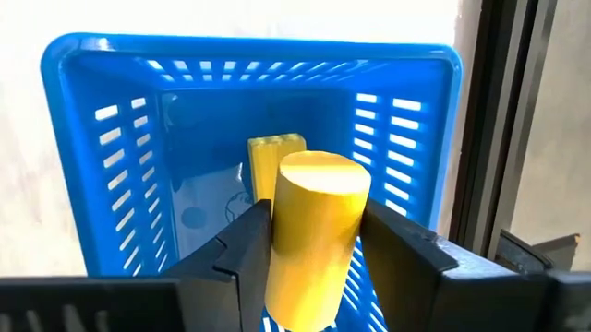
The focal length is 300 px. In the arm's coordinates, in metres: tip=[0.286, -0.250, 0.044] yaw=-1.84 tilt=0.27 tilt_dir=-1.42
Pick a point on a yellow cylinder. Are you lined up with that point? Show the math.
Yellow cylinder: pixel (314, 234)
Going straight down, the gripper lands at: (322, 213)
Gap right in the picture ≈ -0.010 m
Gap up in the picture ≈ 0.002 m
Picture right, in the arm's axes = (cos(yaw), sin(yaw)) = (cos(-1.84), sin(-1.84)) = (-0.266, -0.964)
Picture up, in the arm's axes = (-sin(yaw), cos(yaw)) = (0.964, -0.266)
Move = gap right × picture right + gap up × picture up = -0.010 × (-0.266, -0.964) + 0.002 × (0.964, -0.266) = (0.005, 0.009) m
Target = tip + move = (0.286, -0.250) + (0.005, 0.009) = (0.291, -0.241) m
Distance to move = √(0.005² + 0.009²) = 0.010 m
Lined up (within 0.02 m)? 0.010 < 0.02, so yes
